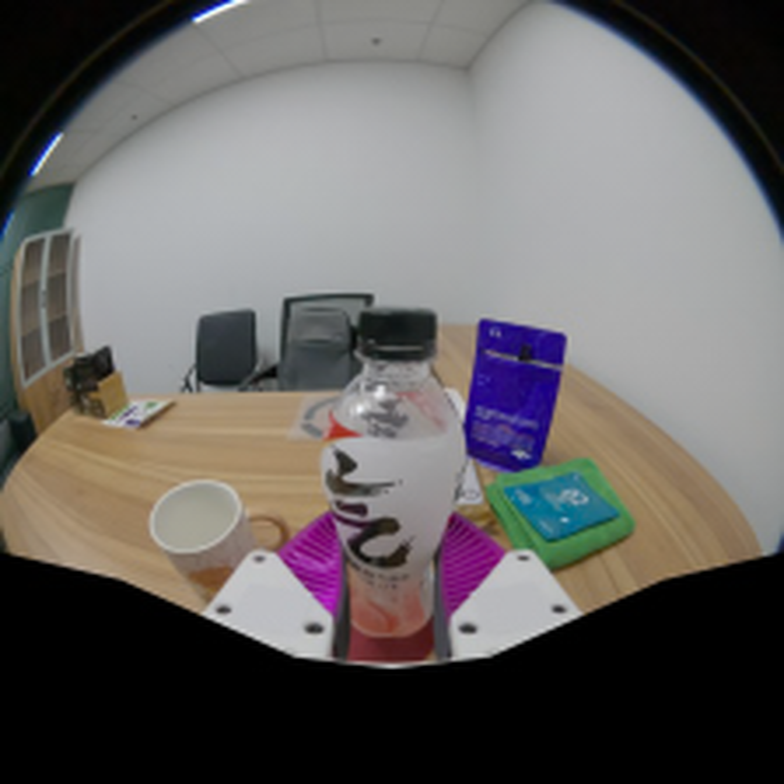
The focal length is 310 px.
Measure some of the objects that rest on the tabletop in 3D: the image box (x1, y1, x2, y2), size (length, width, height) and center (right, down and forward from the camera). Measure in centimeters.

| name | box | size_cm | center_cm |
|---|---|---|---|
| green cloth | [486, 458, 634, 570] | [17.3, 9.9, 2.9] | [19.0, 14.6, 27.4] |

